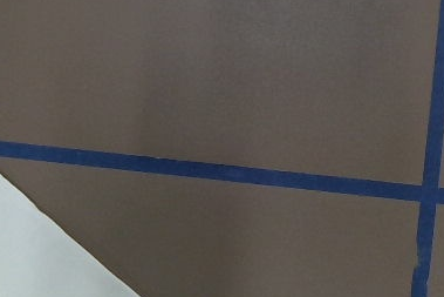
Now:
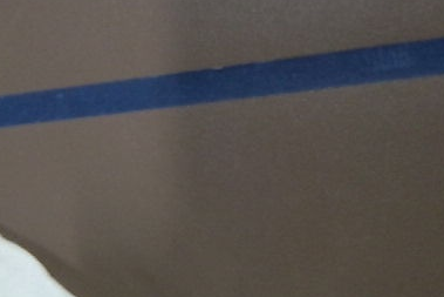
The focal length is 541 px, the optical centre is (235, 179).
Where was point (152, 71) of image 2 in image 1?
[127, 151]
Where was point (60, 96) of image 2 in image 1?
[78, 152]
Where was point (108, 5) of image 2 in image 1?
[111, 114]
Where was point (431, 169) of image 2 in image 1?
[243, 224]
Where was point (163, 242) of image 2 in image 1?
[114, 233]
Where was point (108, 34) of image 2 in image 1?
[108, 128]
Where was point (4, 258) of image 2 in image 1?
[30, 226]
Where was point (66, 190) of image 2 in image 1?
[71, 198]
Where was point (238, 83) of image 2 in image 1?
[166, 166]
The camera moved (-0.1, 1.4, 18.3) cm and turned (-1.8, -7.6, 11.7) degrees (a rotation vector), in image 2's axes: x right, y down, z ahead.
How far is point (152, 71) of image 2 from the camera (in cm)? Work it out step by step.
In image 1: (127, 151)
Lens distortion: small
Without the rotation = (127, 151) rotated by (1.8, 7.6, -11.7) degrees = (194, 150)
Disparity in y = 150 - 71 = 79 px
Pixels from centre = 150 - 179 = -29 px
Depth = (focal length * move down - pixels from centre * move ahead) / disparity = (541 * 1.4 - (-29) * 18.3) / 79 = (757.4 - (-530.7)) / 79 = 1288.1 / 79 = 16.3 cm
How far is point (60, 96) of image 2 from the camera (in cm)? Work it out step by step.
In image 1: (78, 152)
Lens distortion: small
Without the rotation = (78, 152) rotated by (1.8, 7.6, -11.7) degrees = (149, 160)
Disparity in x = 149 - 60 = 89 px
Pixels from centre = 149 - 235 = -86 px
Depth = (focal length * move right - pixels from centre * move ahead) / disparity = (541 * (-0.1) - (-86) * 18.3) / 89 = (-54.1 - (-1573.8)) / 89 = 1519.7 / 89 = 17.1 cm
